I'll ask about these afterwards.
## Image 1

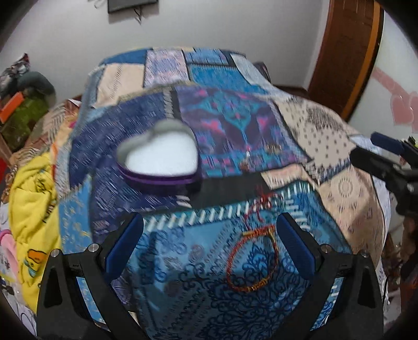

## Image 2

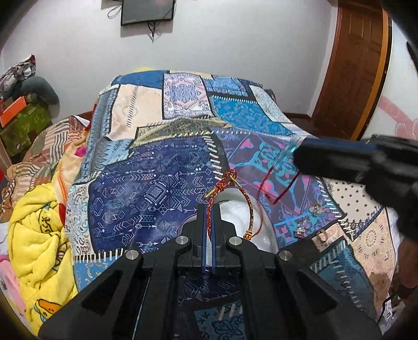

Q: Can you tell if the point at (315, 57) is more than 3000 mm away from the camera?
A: No.
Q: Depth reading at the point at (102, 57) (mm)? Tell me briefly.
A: Around 830 mm.
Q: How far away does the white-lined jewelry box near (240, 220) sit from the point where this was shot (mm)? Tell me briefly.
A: About 168 mm.
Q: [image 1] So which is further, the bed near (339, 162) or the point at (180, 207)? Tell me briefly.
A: Probably the bed near (339, 162).
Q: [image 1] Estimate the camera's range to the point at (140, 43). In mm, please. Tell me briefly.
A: Approximately 933 mm.
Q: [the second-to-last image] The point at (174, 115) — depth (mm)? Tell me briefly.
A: Approximately 251 mm.
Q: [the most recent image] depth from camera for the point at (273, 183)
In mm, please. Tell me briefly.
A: 230 mm from the camera.
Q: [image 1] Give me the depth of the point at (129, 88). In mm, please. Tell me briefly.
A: That's 444 mm.
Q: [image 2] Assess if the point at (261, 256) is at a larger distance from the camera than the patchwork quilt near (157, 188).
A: No.
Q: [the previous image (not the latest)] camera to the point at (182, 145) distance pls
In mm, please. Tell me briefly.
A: That's 186 mm.
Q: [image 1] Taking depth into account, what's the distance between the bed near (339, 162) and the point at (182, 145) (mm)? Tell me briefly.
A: About 240 mm apart.
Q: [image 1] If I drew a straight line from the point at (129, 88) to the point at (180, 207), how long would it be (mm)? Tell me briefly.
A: ~484 mm
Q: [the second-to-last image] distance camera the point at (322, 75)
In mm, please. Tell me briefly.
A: 1366 mm, roughly.
